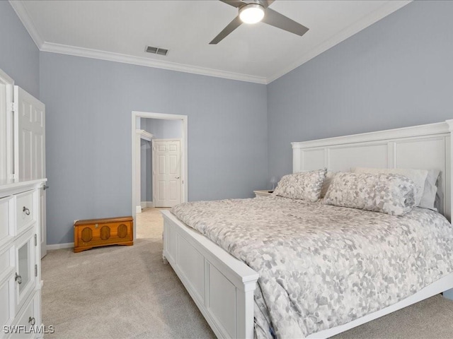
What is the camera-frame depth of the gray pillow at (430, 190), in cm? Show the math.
Edge pixels: (436, 169), (427, 208)
Real size parallel to the image plane ≈ 35.7 cm
Apparent size = √((436 - 427)² + (208 - 169)²) = 40 px
Focal length ≈ 250 px
Distance = focal length × real size / apparent size = 250 × 35.7 / 40 = 223.1 cm
